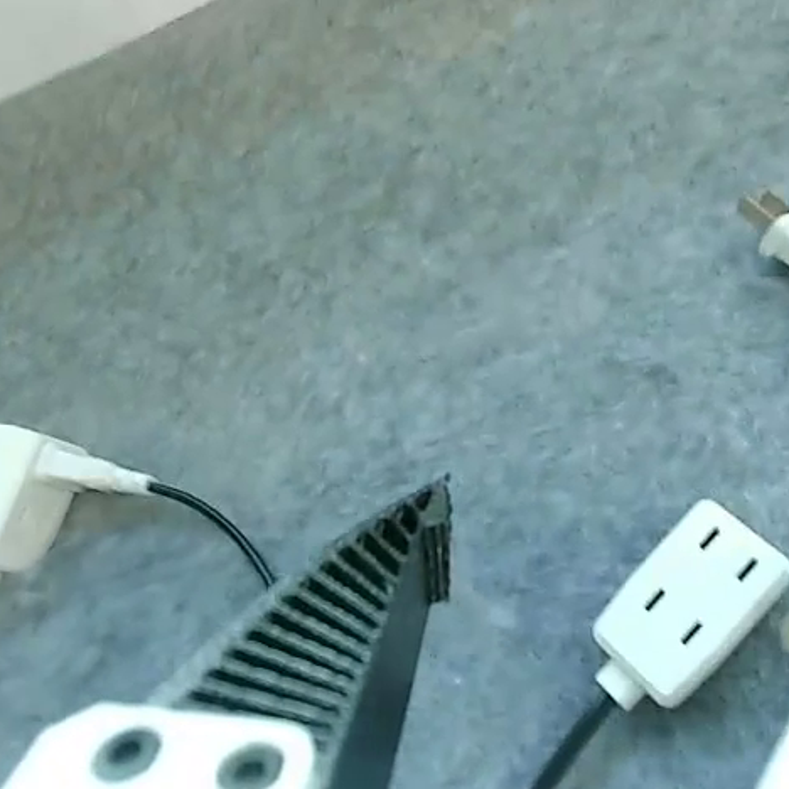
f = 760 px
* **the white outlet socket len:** 2.2 in.
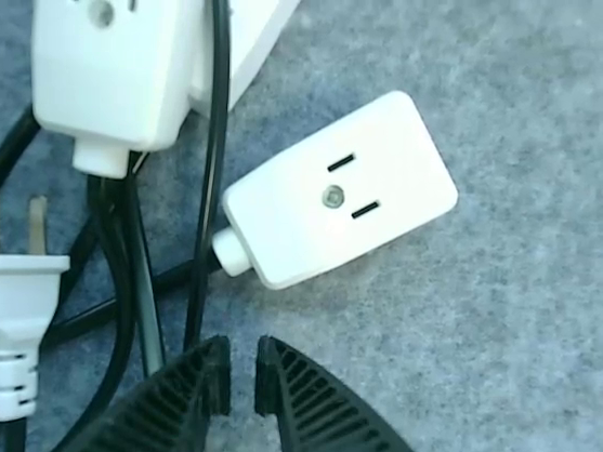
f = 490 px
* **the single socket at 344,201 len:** 2.3 in.
